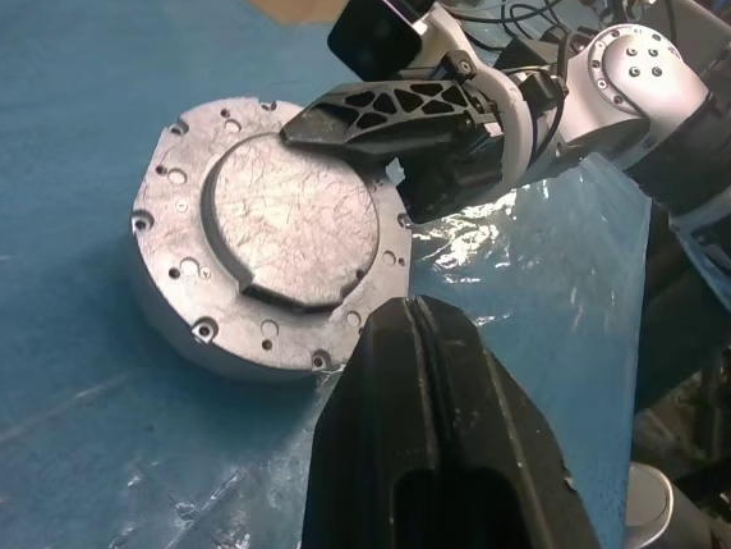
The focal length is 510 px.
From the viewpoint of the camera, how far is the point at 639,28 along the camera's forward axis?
0.820 feet

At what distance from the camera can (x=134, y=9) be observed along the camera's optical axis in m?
0.314

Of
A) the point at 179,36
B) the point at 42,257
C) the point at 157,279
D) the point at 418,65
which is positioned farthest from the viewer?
the point at 179,36

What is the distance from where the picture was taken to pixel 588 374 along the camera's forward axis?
299mm

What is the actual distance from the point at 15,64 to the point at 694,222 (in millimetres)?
358

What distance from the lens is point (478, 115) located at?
0.650 feet

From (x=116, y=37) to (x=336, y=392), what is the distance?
29.8 centimetres

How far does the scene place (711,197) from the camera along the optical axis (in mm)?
266

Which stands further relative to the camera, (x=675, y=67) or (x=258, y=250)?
(x=675, y=67)

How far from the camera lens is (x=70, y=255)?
0.590 ft

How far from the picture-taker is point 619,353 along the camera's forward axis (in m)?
0.329

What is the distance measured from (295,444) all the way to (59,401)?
8.0 cm

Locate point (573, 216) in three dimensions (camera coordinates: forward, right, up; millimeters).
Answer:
(445, 182, 51)

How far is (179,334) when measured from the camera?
14.5 centimetres

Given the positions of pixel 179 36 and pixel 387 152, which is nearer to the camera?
pixel 387 152

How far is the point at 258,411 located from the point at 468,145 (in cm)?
13.1

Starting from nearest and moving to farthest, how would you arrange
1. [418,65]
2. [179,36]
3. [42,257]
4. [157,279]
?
1. [157,279]
2. [42,257]
3. [418,65]
4. [179,36]

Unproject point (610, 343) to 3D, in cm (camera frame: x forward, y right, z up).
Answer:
(33.2, 16.0, -4.5)

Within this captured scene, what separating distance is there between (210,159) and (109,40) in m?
0.189

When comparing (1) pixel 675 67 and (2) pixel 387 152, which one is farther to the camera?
(1) pixel 675 67

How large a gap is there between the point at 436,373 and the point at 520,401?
0.48 inches

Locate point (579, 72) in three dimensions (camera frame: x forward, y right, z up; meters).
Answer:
(0.246, 0.105, 0.099)

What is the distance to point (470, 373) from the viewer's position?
0.070 m
